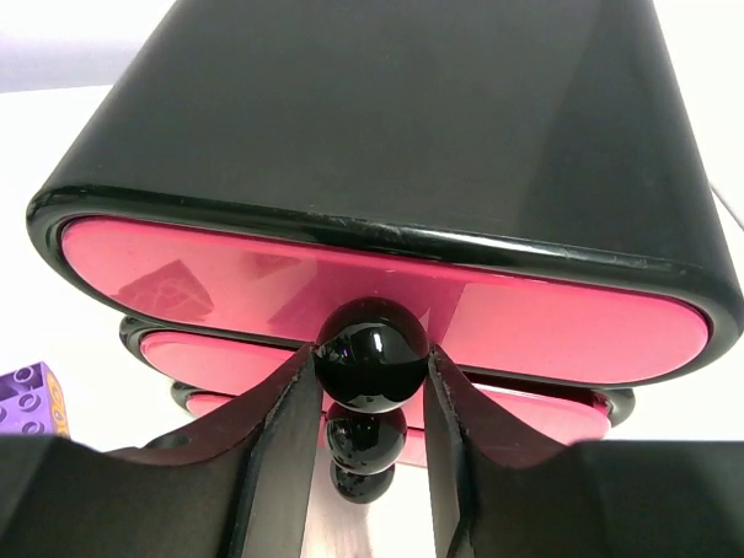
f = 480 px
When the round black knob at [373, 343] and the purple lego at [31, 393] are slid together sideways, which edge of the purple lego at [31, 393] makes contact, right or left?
right
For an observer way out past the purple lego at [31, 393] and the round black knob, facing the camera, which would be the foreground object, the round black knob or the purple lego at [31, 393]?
the purple lego
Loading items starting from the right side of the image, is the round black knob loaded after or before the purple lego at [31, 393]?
before
